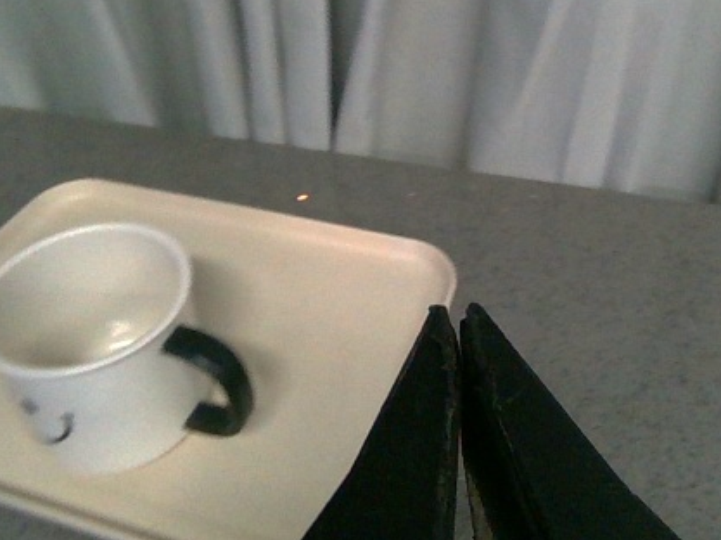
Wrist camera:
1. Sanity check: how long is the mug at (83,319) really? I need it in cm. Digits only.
11.9
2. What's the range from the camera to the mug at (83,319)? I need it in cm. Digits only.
35.9
